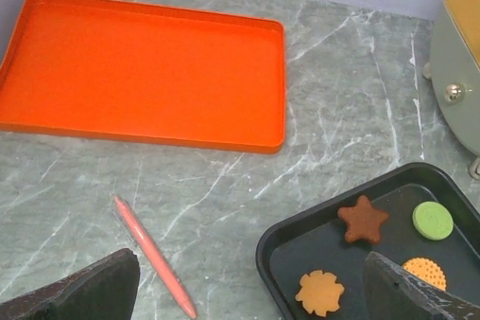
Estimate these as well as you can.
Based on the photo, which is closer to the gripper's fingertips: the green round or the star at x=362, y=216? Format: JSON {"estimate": "star"}
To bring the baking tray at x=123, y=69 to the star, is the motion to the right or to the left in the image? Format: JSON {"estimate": "right"}
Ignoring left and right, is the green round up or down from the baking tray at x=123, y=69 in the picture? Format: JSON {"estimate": "down"}
